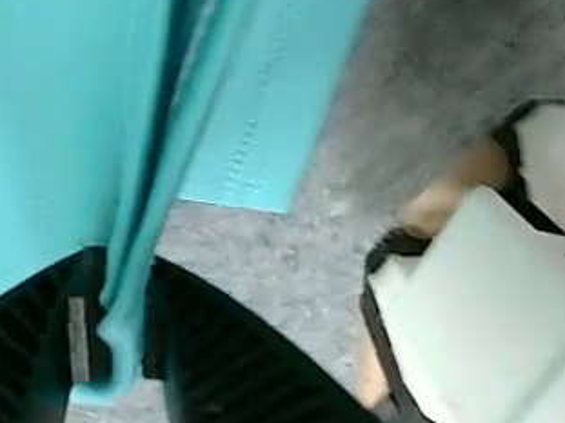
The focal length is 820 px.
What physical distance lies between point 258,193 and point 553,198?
2.97 inches

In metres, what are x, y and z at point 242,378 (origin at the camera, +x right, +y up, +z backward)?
(-0.005, -0.020, -0.102)

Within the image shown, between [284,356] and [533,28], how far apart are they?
13.8 centimetres

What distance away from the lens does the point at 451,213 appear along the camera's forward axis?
234 mm

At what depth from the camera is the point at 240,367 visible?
4.11 inches

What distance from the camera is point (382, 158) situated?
22.0cm

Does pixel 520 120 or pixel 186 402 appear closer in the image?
pixel 186 402

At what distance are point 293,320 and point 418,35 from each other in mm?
87

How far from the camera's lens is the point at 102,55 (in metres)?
0.169

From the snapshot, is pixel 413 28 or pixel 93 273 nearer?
pixel 93 273

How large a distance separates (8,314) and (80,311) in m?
0.011

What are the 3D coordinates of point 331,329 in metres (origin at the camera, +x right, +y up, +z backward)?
(0.014, -0.034, -0.247)

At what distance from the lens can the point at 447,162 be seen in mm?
229

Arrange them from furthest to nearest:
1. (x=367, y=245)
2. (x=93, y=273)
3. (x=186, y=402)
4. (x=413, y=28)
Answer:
(x=367, y=245)
(x=413, y=28)
(x=93, y=273)
(x=186, y=402)

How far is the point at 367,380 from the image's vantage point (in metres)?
0.258

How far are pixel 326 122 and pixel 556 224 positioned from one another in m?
0.065

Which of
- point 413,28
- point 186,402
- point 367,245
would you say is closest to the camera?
point 186,402

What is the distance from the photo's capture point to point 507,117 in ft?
0.741

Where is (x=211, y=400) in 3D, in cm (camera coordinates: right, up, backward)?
(-0.8, -2.2, -9.9)

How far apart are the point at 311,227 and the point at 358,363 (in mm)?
54

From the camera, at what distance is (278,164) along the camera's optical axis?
21.1 centimetres

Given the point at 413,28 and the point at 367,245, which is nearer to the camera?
the point at 413,28

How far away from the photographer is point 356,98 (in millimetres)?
208
